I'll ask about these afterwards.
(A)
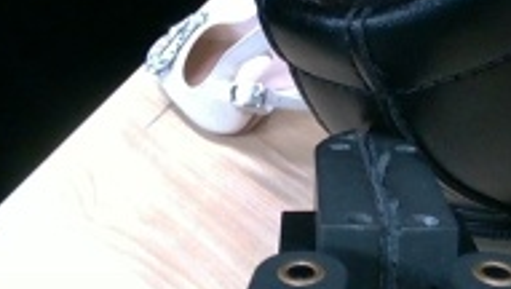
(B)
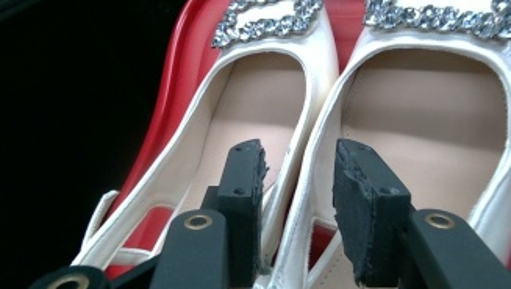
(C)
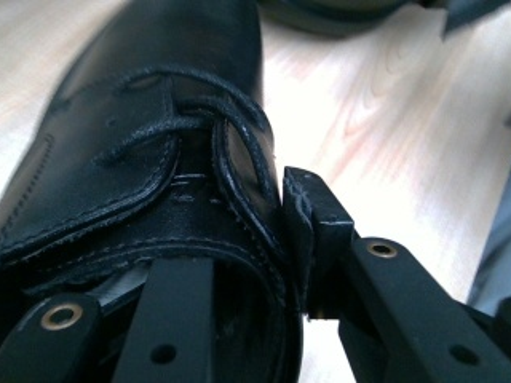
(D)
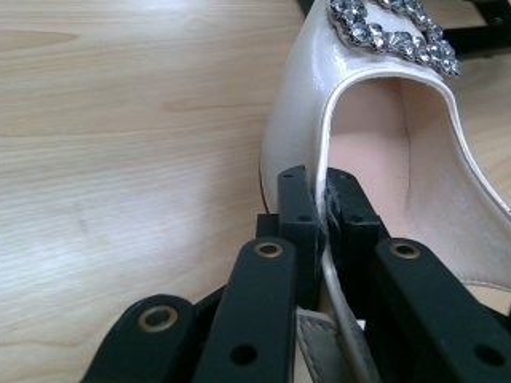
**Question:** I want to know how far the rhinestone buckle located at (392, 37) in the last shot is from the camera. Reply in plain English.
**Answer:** The distance from the camera to the rhinestone buckle located at (392, 37) in the last shot comes out to 13.3 cm.

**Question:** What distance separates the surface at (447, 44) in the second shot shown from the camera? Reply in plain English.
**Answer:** From where the picture was taken, the surface at (447, 44) in the second shot shown is about 13.2 cm away.

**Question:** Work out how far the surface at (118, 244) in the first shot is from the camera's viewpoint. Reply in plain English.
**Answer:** The distance from the camera to the surface at (118, 244) in the first shot is 38.9 cm.

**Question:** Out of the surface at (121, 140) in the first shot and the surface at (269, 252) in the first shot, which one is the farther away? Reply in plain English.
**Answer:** Out of the surface at (121, 140) in the first shot and the surface at (269, 252) in the first shot, the one further from the camera is the surface at (121, 140) in the first shot.

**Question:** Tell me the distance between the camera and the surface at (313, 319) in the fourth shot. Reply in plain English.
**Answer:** Relative to the camera, the surface at (313, 319) in the fourth shot sits at a depth of 8.1 cm.

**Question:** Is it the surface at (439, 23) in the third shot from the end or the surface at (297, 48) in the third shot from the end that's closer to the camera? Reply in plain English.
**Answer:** In the depth comparison of the surface at (439, 23) in the third shot from the end and the surface at (297, 48) in the third shot from the end, the closer one is the surface at (439, 23) in the third shot from the end.

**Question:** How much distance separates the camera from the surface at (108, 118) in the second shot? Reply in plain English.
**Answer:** In camera coordinates, the surface at (108, 118) in the second shot has a depth of 119.1 cm.

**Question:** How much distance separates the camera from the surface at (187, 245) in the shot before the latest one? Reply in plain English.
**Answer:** Seen from the camera, the surface at (187, 245) in the shot before the latest one lies at a depth of 7.0 cm.

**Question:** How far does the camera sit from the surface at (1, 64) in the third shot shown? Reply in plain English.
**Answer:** From where the picture was taken, the surface at (1, 64) in the third shot shown is about 16.3 cm away.

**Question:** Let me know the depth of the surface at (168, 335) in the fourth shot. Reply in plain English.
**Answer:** The range from the camera to the surface at (168, 335) in the fourth shot is 5.7 cm.

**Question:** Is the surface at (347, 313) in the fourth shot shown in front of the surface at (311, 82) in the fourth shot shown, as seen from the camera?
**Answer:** yes

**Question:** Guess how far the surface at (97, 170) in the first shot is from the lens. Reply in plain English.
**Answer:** The estimated depth of the surface at (97, 170) in the first shot from the camera is 45.1 cm.

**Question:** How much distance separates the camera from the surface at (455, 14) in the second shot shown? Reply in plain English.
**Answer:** The camera is separated from the surface at (455, 14) in the second shot shown by 13.1 cm.

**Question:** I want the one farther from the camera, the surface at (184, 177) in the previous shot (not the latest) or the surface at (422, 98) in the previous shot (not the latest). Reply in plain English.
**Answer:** Between the surface at (184, 177) in the previous shot (not the latest) and the surface at (422, 98) in the previous shot (not the latest), the one lying at greater depth is the surface at (422, 98) in the previous shot (not the latest).

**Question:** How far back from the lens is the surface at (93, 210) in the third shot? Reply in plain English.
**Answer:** The surface at (93, 210) in the third shot appears at a camera distance of 6.8 cm.

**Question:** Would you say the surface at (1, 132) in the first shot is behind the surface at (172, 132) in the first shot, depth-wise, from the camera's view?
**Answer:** yes

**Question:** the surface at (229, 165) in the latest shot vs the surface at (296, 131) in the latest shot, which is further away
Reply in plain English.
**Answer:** Of the surface at (229, 165) in the latest shot and the surface at (296, 131) in the latest shot, the camera is farther from the surface at (229, 165) in the latest shot.

